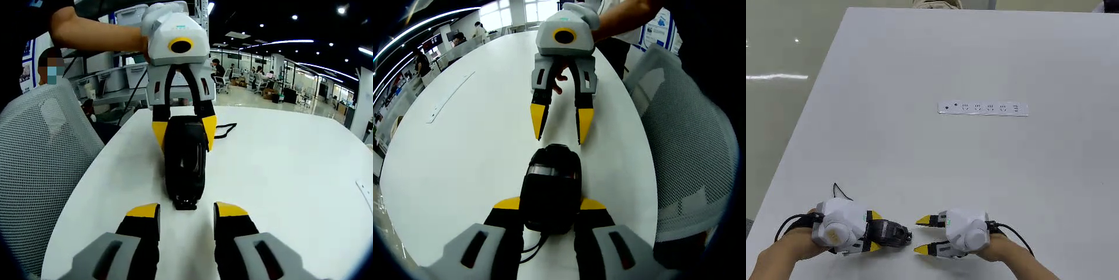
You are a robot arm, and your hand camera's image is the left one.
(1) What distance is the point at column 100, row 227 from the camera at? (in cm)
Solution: 10.9
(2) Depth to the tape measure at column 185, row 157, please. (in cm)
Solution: 13.3
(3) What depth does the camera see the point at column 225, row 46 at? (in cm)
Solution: 501.8
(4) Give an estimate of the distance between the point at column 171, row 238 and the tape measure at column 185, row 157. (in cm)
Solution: 8.6
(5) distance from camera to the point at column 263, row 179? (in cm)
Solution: 17.3
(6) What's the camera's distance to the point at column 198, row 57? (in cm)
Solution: 15.0
